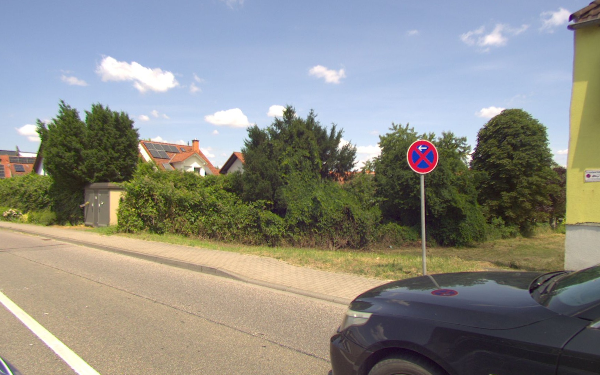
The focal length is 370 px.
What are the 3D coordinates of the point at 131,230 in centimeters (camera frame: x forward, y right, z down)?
(1454, -668, 166)

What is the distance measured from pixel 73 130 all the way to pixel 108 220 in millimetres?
4875

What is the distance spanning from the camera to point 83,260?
957 cm

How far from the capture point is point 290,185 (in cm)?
1992

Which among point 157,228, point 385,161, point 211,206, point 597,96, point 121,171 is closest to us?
point 597,96

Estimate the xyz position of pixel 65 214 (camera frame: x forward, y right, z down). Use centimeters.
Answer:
(2076, -1328, 147)

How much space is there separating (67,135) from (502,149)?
34308mm

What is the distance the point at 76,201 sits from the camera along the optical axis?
775 inches

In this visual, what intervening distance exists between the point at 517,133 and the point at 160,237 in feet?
108

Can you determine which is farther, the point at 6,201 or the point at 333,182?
the point at 6,201

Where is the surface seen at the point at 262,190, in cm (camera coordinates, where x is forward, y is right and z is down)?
(1955, -201, 16)

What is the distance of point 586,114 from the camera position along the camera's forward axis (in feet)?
21.2

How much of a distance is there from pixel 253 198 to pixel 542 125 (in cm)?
2924

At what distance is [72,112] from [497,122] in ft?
114

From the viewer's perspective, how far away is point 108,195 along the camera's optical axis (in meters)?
17.6

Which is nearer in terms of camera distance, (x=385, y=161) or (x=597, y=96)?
(x=597, y=96)

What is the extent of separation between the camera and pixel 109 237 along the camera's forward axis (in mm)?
14227

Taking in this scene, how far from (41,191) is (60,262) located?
1714 centimetres

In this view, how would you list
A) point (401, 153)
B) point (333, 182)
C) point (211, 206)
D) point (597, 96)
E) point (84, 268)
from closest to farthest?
point (597, 96) < point (84, 268) < point (211, 206) < point (333, 182) < point (401, 153)

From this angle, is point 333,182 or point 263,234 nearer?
point 263,234

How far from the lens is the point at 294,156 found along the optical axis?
2089 centimetres

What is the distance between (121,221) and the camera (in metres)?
14.8

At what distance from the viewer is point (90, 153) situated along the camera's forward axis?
18379mm
